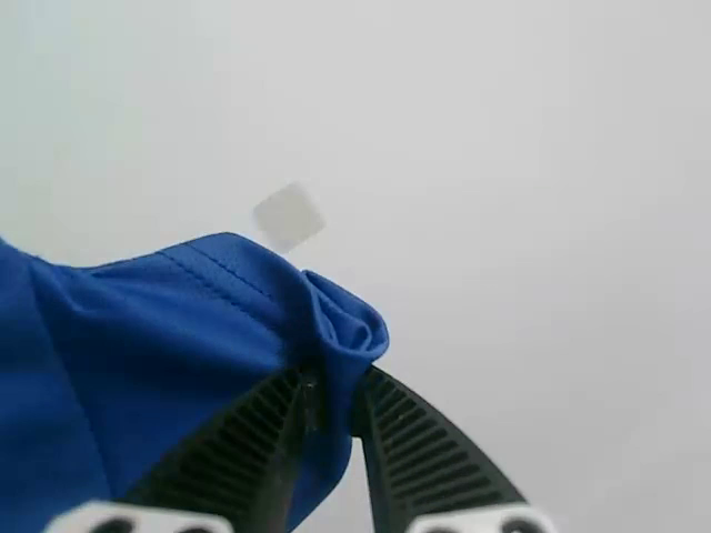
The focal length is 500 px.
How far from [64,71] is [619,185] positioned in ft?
1.314

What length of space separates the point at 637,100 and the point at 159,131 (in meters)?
0.346

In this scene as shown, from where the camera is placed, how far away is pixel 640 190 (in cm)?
37.6

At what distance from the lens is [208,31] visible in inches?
13.92

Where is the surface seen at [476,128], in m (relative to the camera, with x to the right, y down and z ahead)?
(0.090, -0.097, 0.367)

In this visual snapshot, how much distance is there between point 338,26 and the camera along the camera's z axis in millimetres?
358

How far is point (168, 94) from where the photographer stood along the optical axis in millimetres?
352

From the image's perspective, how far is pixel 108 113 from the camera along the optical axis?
0.349 m

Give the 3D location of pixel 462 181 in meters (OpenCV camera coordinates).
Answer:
(0.081, -0.059, 0.367)

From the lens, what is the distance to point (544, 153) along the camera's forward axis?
1.215 feet

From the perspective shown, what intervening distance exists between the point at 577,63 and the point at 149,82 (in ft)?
1.003

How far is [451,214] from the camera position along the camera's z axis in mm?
367

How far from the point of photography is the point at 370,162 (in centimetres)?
36.3

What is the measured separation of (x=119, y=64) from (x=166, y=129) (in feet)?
0.174
